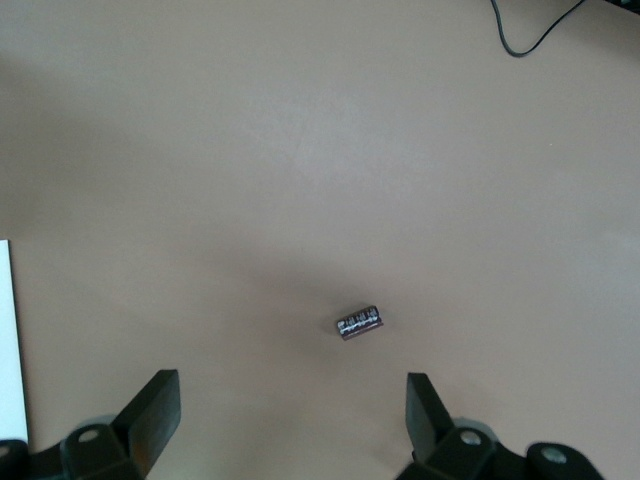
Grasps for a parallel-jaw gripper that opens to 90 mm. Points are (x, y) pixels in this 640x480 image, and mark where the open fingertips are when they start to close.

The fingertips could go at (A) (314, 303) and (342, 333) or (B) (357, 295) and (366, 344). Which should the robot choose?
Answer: B

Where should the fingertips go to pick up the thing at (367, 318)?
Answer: [[353, 306], [365, 335]]

